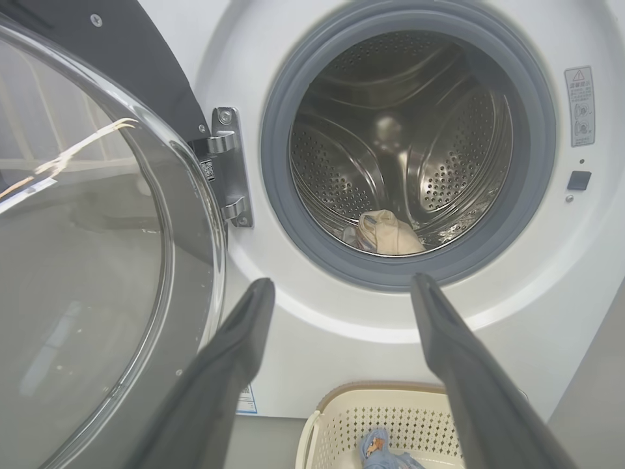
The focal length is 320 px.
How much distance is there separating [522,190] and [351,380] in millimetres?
351

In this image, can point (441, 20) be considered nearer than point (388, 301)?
Yes

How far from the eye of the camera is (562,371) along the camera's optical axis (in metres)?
0.41

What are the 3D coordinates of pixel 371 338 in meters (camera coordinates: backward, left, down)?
(-0.431, -0.081, 0.144)

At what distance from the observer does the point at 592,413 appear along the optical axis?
48.5cm

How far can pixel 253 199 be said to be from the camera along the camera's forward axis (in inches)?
14.73

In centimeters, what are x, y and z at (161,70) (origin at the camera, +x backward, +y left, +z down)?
(-24.2, 11.3, -12.2)

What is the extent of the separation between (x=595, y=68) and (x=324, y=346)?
1.459ft

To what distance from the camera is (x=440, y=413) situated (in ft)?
1.48

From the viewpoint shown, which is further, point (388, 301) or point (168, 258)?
point (388, 301)

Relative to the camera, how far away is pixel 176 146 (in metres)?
0.19

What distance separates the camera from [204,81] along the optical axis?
31.0 cm

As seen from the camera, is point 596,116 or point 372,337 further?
point 372,337

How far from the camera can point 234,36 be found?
29.3cm

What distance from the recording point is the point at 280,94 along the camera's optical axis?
0.31 m

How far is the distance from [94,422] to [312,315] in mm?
251

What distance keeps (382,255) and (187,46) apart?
32.6cm

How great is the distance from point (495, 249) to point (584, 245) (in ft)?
0.32

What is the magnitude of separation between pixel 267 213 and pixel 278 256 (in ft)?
0.19

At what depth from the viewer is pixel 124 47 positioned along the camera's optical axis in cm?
21.2

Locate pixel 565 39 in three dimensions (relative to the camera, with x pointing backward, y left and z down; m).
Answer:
(-0.252, -0.231, -0.180)
